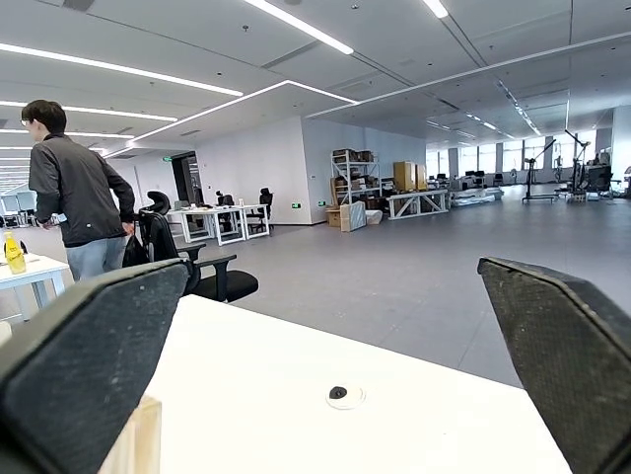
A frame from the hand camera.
pixel (283, 369) camera distance: 0.512m
pixel (529, 301) camera distance: 0.073m
pixel (449, 404) camera distance: 0.403m
